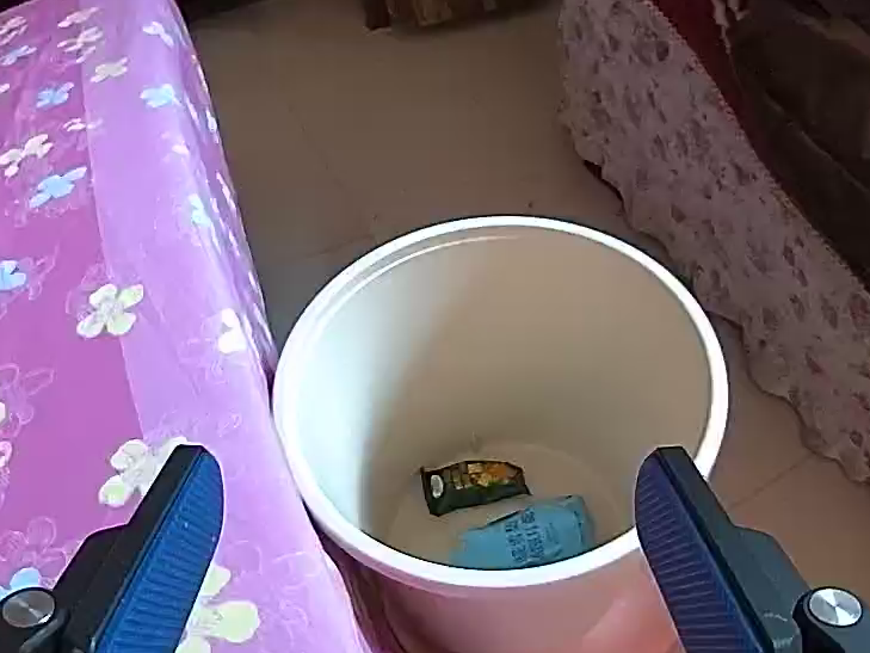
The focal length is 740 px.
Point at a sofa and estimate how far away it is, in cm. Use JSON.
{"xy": [729, 221], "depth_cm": 73.2}
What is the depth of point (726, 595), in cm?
7.5
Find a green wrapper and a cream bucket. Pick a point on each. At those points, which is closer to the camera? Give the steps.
Green wrapper: pixel (474, 482), depth ~ 61.5 cm
Cream bucket: pixel (698, 345), depth ~ 41.3 cm
Compare the depths: 41.3 < 61.5
Answer: cream bucket
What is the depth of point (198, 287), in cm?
36.7
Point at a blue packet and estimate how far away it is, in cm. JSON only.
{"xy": [525, 533], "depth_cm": 57.3}
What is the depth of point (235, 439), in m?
0.298
